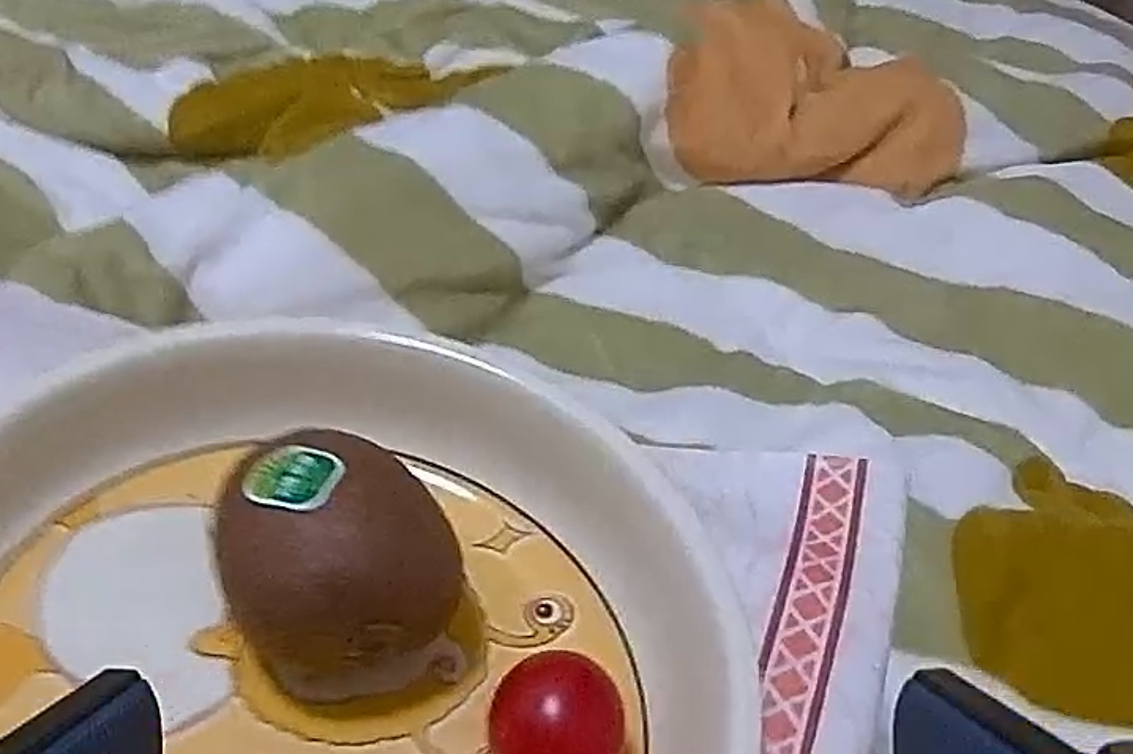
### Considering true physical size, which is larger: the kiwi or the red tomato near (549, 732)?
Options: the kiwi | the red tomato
the kiwi

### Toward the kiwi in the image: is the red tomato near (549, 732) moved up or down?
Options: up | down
up

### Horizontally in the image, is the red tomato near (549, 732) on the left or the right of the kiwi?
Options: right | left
right

